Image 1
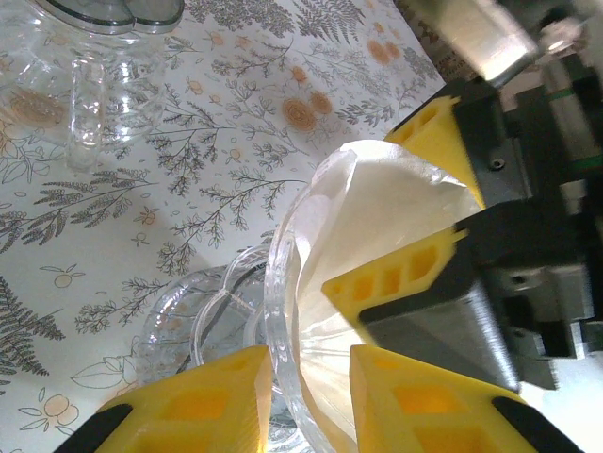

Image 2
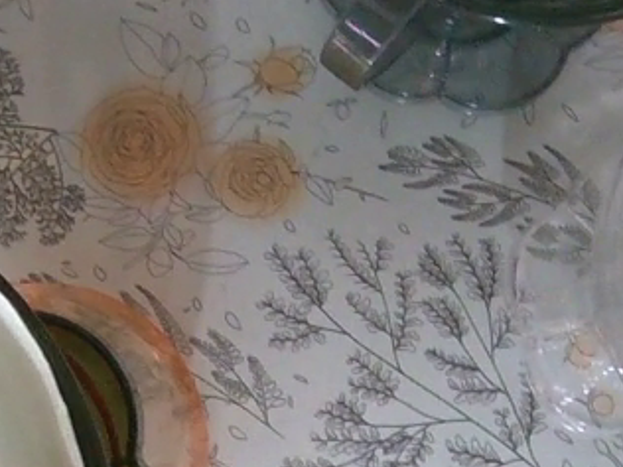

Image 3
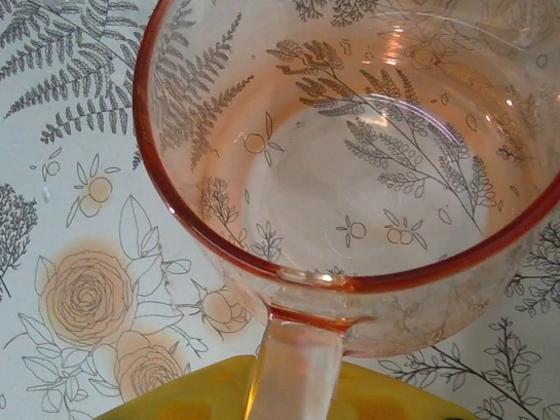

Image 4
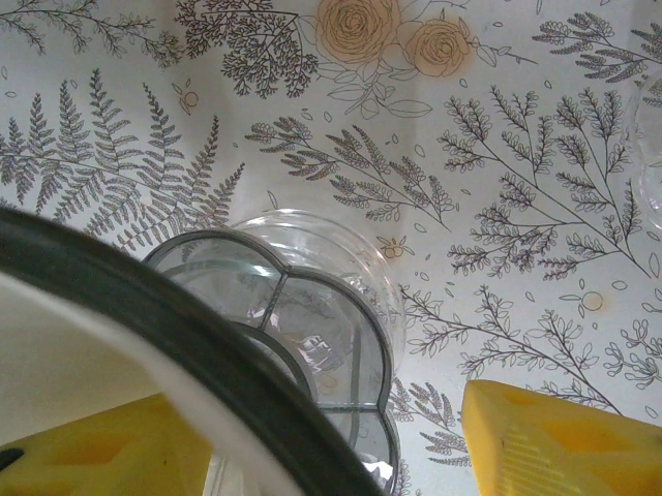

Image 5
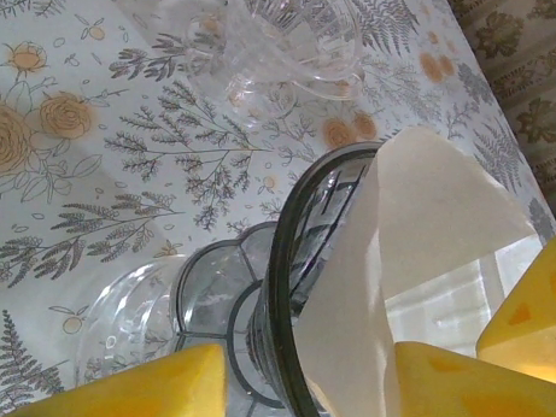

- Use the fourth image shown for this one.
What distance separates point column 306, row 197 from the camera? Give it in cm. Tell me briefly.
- 20.2 centimetres, roughly.
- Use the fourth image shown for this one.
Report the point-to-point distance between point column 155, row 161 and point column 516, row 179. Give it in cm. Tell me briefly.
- ~18.2 centimetres
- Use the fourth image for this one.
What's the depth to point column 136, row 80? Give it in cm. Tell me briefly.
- Close to 21.0 centimetres.
